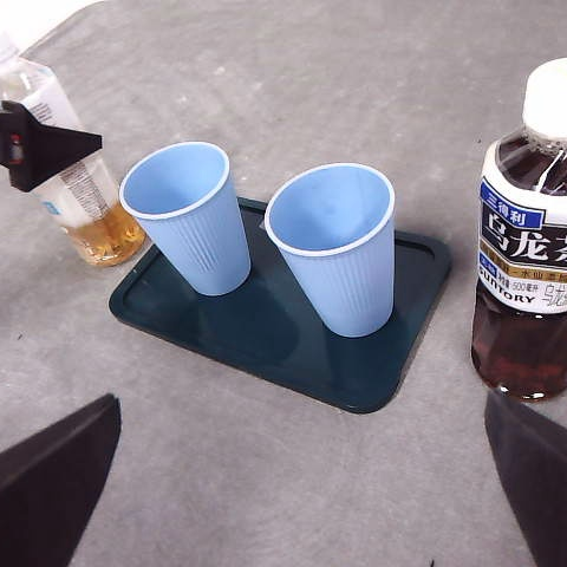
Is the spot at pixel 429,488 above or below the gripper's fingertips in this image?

below

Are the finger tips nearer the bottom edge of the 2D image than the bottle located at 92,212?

yes

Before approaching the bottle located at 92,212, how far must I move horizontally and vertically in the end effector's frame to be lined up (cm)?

left: 18.4 cm and down: 4.0 cm

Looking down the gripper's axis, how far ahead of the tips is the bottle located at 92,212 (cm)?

approx. 35.4 cm

